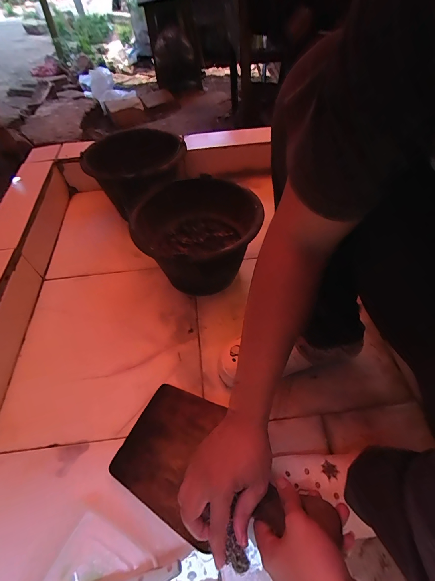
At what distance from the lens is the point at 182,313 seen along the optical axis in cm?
66.7

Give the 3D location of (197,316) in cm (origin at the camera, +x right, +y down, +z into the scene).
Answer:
(-4.6, 5.9, 66.1)

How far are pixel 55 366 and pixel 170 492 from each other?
0.343 metres

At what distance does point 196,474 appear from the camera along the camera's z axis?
1.131 feet

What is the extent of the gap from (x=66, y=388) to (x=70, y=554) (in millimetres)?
253

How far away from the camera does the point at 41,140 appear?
1279 mm

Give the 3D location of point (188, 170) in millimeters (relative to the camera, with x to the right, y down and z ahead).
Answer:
(-88, -368, 879)

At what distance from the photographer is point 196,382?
0.570 m

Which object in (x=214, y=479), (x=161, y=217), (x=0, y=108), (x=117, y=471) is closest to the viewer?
(x=214, y=479)

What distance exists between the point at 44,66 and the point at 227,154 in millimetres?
1587

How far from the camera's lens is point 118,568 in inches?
16.02

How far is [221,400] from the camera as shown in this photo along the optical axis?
54.4 centimetres

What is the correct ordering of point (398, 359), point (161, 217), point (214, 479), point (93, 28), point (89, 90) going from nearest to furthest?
point (214, 479) < point (398, 359) < point (161, 217) < point (89, 90) < point (93, 28)

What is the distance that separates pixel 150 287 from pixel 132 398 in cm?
27.3

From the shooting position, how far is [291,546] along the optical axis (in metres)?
0.278

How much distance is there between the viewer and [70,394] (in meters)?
0.554

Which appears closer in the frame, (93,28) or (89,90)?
(89,90)

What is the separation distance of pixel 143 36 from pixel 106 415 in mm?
2337

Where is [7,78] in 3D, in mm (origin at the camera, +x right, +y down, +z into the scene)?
(-1212, -1222, 1656)

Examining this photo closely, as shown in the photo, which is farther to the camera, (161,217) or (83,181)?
(83,181)

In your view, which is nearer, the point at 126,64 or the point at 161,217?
the point at 161,217

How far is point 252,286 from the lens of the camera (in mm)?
361

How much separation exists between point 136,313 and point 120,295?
0.069 meters
